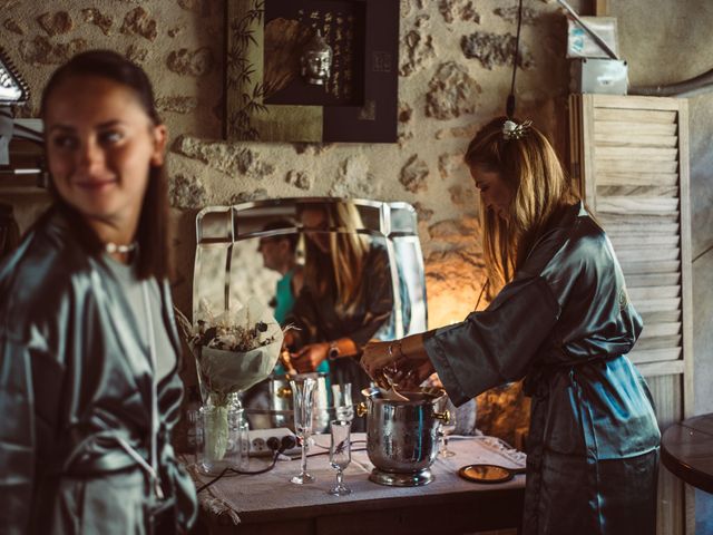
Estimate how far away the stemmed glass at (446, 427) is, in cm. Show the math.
Opposite edges: (446, 396), (444, 458)
Physical size ≈ 18.0 cm
Size in pixels = √((446 - 444)² + (458 - 396)²) = 62 px
Focal length ≈ 890 px
Depth = focal length × physical size / size in pixels = 890 × 18.0 / 62 = 258.4 cm
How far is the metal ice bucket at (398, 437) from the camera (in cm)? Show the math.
Opposite edges: (406, 392), (406, 486)
Physical size ≈ 24.7 cm
Size in pixels = 486 - 392 = 94 px
Depth = focal length × physical size / size in pixels = 890 × 24.7 / 94 = 233.9 cm
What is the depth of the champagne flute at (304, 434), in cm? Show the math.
Opposite edges: (303, 373), (300, 484)
Physical size ≈ 29.8 cm
Size in pixels = √((303 - 300)² + (484 - 373)²) = 111 px
Depth = focal length × physical size / size in pixels = 890 × 29.8 / 111 = 238.9 cm
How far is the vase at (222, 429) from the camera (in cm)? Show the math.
Opposite edges: (210, 396), (213, 475)
Physical size ≈ 21.9 cm
Size in pixels = √((213 - 210)² + (475 - 396)²) = 79 px
Depth = focal length × physical size / size in pixels = 890 × 21.9 / 79 = 246.7 cm
